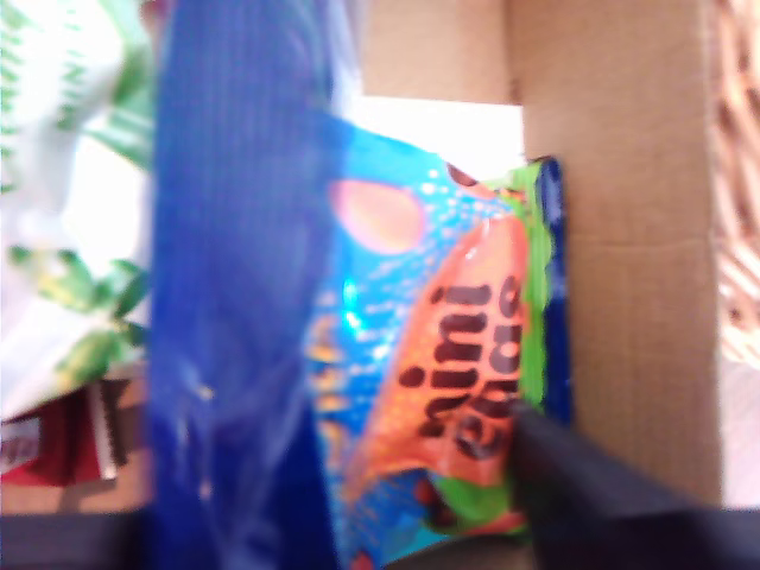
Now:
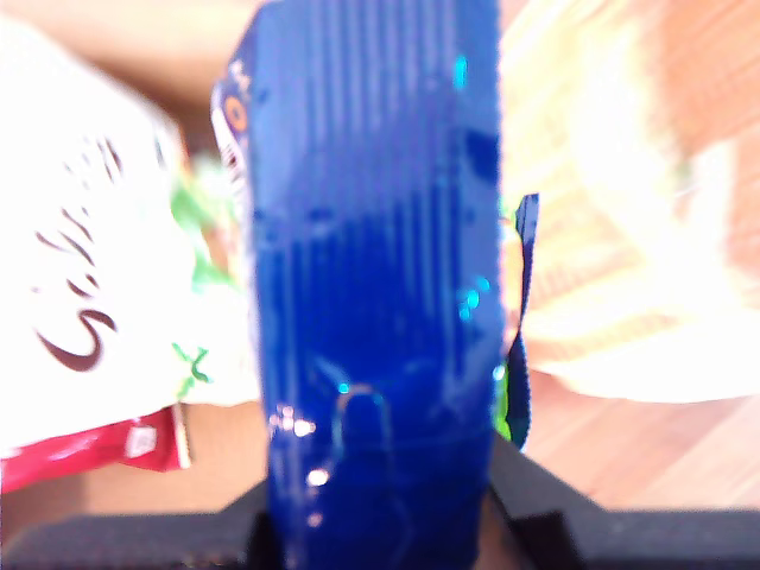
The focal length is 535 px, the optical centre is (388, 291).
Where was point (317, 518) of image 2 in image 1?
moved
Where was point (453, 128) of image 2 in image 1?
moved
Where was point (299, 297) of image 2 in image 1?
moved
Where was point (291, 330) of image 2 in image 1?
moved
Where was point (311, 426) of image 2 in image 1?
moved
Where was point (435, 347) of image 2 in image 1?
moved
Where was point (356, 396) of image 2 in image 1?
moved
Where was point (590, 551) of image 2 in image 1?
on the gripper
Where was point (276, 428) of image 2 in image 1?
moved
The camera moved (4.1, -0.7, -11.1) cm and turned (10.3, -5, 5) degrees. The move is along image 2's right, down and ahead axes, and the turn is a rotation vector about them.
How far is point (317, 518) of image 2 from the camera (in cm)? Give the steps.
Match in image 1: it moved, so can't triangulate
Depth ≈ 6.3 cm
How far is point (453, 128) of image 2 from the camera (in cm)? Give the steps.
Match in image 1: it moved, so can't triangulate
Depth ≈ 6.3 cm
